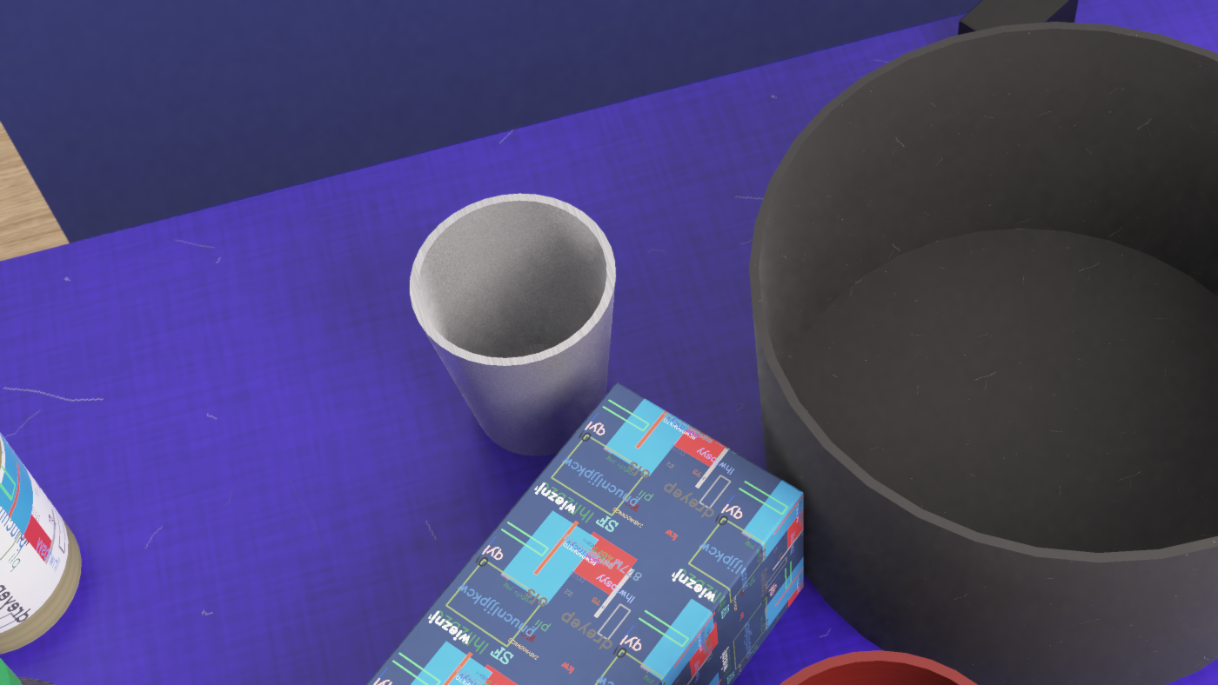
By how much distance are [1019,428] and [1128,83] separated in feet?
0.420

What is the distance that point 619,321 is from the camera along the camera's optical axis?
2.380ft

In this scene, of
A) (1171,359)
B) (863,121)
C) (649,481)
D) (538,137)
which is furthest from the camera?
(538,137)

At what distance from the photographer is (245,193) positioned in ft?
4.075

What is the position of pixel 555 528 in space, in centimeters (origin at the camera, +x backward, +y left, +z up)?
(-59.9, 1.7, -5.9)

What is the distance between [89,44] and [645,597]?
0.653m

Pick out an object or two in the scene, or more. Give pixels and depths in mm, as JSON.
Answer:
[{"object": "cup", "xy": [518, 308], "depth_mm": 701}]

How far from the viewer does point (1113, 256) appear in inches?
28.23

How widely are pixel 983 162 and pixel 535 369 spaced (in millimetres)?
189

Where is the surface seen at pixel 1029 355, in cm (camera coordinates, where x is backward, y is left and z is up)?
(-69.7, -15.5, -0.5)

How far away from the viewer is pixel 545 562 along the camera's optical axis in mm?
593

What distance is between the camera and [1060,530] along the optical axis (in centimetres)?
65.9

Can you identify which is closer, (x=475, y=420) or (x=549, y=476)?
(x=549, y=476)

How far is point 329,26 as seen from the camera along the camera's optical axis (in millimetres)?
1136

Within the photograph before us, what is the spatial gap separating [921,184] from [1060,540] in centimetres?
13.8

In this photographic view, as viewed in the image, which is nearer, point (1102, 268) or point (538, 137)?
point (1102, 268)

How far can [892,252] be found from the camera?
72.1cm

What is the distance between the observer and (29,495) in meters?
0.642
